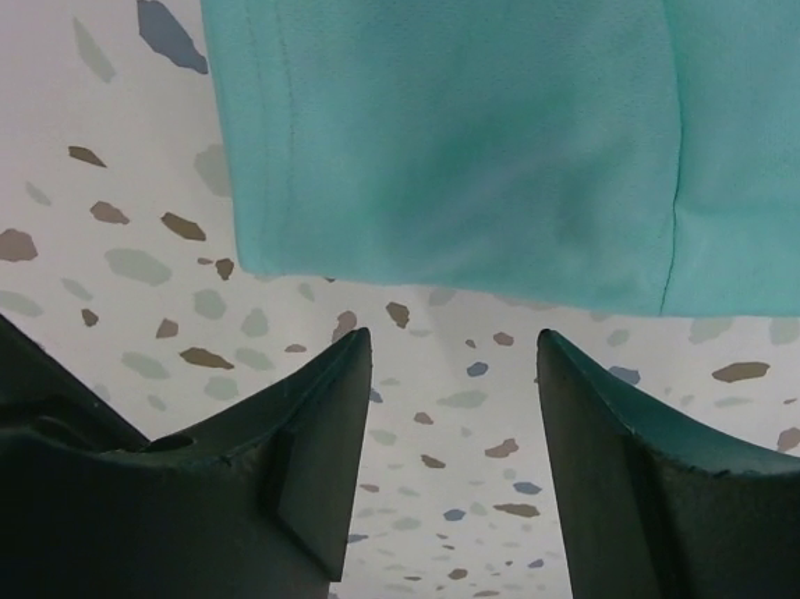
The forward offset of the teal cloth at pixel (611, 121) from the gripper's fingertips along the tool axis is 4.1 centimeters.
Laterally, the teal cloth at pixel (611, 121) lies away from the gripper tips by 4.2 centimeters to the right.
